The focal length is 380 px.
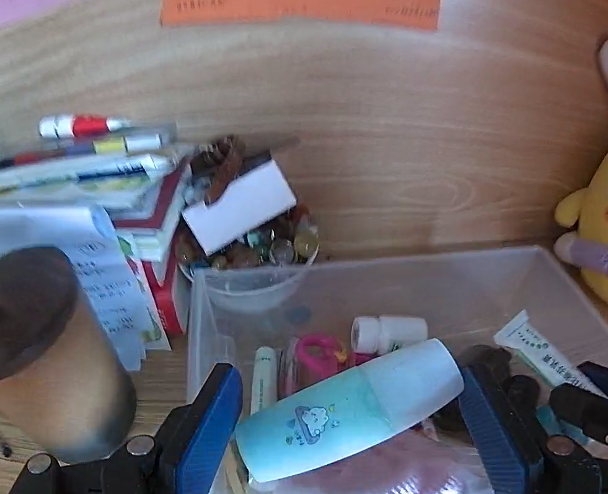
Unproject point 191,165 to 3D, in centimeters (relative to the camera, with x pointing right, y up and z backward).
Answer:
(-8.5, 6.2, -27.5)

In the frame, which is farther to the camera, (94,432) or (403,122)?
(403,122)

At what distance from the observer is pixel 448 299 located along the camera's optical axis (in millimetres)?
271

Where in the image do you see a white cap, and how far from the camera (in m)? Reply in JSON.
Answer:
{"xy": [423, 382], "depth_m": 0.103}

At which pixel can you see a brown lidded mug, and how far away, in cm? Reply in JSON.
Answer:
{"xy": [36, 355], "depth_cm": 13.6}

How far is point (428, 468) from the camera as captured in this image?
110 mm

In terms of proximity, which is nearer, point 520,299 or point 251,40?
point 251,40

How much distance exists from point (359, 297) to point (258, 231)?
3.49 inches

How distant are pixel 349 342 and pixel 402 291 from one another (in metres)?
0.053

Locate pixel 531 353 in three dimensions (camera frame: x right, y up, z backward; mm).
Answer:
(108, -51, -154)

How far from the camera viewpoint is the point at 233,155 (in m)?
0.241

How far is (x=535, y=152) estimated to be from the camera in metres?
0.326

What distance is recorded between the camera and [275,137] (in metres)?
0.300

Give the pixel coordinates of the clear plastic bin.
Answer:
(476, 274)

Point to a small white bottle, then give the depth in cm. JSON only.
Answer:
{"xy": [390, 330], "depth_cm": 24.6}

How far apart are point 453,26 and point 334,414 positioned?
29.3 centimetres

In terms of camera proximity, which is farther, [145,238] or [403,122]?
[403,122]

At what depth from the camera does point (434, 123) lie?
30.4 centimetres

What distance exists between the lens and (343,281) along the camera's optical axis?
0.246 metres

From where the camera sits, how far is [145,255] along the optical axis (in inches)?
8.75

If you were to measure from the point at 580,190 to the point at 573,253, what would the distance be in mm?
99
